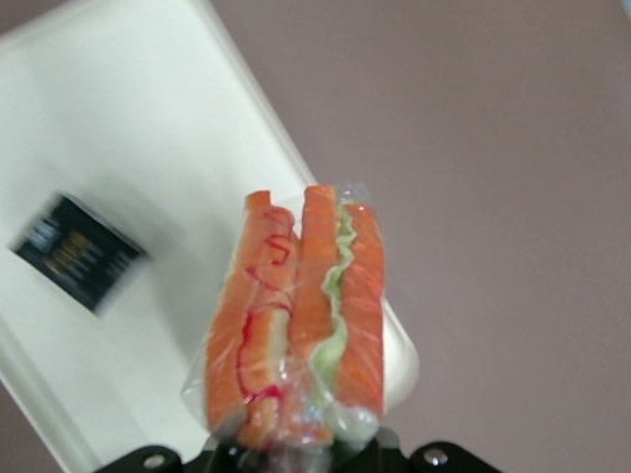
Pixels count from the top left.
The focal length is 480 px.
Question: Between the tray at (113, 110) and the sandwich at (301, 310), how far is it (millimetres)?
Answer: 314 mm

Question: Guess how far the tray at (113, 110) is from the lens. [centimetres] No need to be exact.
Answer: 37 cm

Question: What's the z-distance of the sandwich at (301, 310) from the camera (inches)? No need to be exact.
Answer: 5 in

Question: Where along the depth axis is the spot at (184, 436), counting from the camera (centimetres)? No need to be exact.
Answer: 38 cm

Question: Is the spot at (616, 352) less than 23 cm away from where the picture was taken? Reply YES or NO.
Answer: NO

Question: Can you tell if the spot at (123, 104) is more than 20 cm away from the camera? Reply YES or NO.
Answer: YES

